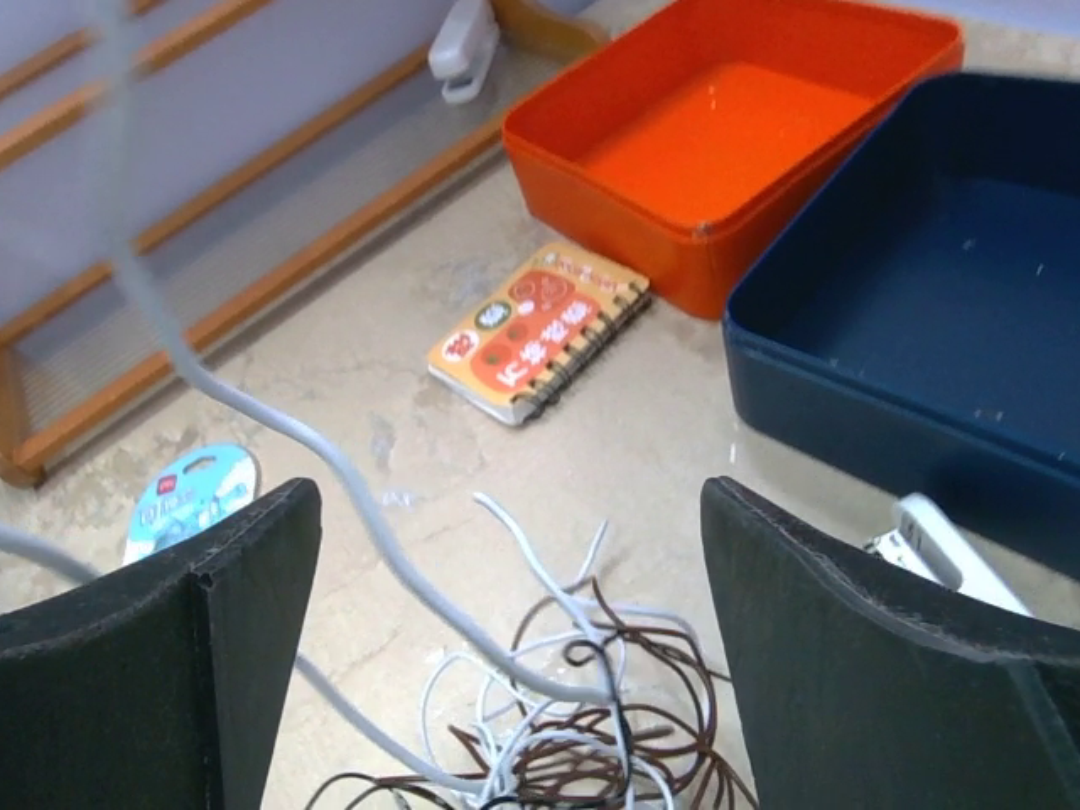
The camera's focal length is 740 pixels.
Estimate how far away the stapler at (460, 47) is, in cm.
57.0
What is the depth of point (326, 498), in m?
0.38
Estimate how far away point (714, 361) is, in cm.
34.9
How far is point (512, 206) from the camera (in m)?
0.48
